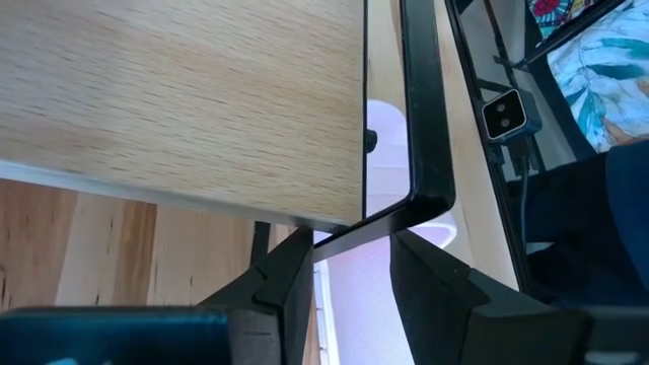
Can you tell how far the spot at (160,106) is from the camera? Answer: approximately 9.5 centimetres
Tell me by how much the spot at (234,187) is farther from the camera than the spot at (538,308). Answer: approximately 3.5 centimetres
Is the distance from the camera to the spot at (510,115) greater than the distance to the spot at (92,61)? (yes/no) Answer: yes
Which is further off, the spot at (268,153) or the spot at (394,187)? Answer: the spot at (394,187)
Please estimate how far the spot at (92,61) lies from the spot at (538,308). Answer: approximately 12.5 centimetres
